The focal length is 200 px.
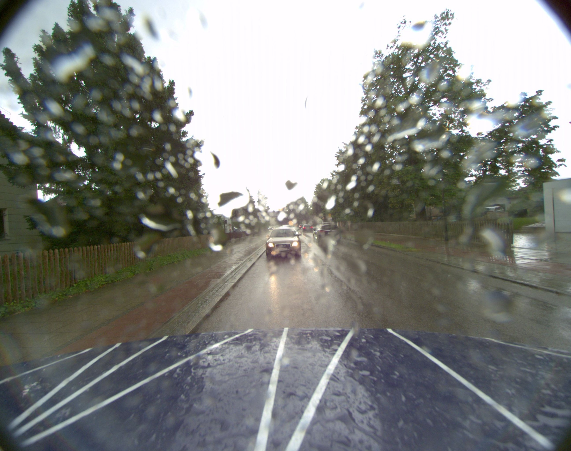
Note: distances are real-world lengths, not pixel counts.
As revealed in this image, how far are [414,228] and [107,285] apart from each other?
15.9 m

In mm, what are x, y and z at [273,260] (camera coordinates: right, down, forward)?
(-605, 1529, 9473)

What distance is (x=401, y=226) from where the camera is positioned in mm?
15126

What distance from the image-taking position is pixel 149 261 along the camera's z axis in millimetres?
7317

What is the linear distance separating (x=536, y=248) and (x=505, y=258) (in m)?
1.04

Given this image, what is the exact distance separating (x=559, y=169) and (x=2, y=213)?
2646 centimetres

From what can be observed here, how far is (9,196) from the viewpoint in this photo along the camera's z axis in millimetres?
7441

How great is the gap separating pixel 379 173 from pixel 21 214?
19490 millimetres

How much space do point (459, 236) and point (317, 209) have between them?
1361 inches

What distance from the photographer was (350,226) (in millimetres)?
26617

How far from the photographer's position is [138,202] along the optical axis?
748cm

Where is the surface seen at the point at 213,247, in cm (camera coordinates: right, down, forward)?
(-492, 131, 1342)

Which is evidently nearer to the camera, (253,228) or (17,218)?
(17,218)

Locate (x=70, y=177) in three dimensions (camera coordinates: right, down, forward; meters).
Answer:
(-7.83, -1.83, 7.27)

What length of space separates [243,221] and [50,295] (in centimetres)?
2869

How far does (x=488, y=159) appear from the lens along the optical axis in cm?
1427

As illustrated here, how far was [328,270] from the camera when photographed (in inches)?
279

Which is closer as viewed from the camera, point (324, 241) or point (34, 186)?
point (34, 186)

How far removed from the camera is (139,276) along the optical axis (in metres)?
6.55

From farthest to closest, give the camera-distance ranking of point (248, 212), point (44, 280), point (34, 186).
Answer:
point (248, 212) > point (34, 186) > point (44, 280)

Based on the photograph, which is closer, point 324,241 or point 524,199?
point 324,241

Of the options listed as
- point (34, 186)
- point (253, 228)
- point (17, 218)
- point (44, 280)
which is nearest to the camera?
point (44, 280)

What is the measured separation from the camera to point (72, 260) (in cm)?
470
